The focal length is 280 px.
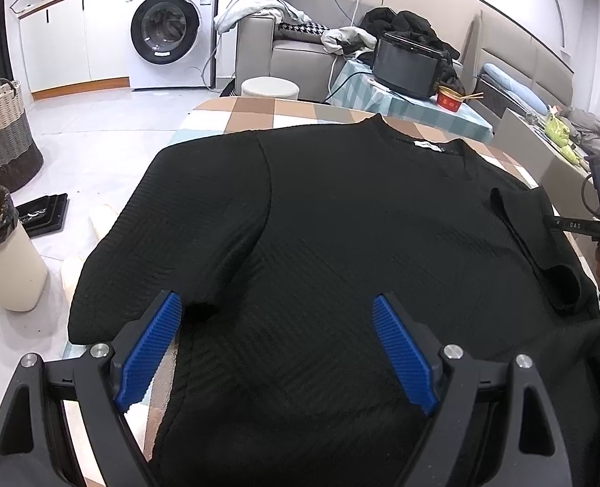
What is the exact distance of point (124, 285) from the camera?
0.584ft

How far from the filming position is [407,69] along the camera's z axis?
86.8cm

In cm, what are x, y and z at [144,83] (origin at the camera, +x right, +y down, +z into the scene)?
(-113.8, -117.7, 156.7)

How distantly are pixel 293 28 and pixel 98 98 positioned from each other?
1558 millimetres

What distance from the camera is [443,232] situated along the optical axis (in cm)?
27.2

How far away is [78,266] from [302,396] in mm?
838

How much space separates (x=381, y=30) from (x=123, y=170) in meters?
1.974

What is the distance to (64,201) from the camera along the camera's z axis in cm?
81.8

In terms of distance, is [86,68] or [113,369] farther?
[86,68]

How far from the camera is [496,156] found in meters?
0.489

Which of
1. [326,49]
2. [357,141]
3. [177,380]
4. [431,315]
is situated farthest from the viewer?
[326,49]

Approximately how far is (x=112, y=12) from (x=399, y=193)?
232.4 centimetres

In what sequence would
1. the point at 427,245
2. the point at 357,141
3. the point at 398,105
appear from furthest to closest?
the point at 398,105 → the point at 357,141 → the point at 427,245

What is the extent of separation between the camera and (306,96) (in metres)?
1.520

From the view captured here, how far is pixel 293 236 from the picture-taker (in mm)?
230

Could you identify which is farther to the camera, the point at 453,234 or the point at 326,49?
the point at 326,49

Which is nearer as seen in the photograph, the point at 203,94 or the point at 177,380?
the point at 177,380

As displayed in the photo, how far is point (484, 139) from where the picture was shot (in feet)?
3.301

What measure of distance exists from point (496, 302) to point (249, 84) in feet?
4.718

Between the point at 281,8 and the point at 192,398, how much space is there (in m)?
1.818

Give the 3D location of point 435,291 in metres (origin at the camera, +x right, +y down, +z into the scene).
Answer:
(0.120, 0.044, 0.223)

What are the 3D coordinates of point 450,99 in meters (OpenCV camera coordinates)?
(0.647, -0.578, 0.927)

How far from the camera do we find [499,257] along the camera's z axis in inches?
10.30
